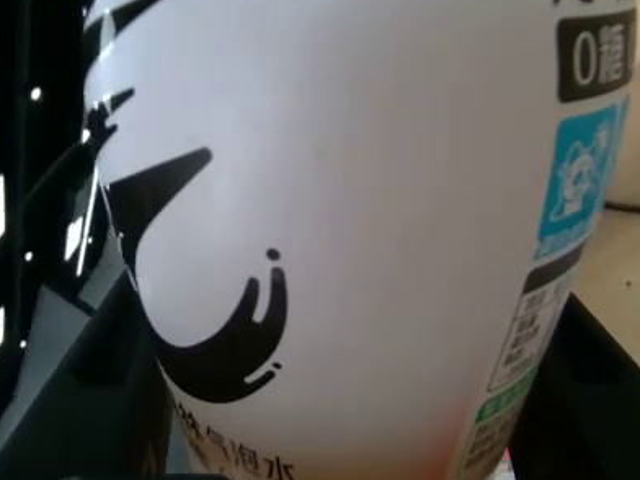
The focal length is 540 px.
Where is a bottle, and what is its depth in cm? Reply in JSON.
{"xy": [360, 146], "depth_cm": 5.3}
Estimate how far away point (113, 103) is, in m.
0.062
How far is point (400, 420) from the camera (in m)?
0.069
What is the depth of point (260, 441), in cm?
7.5
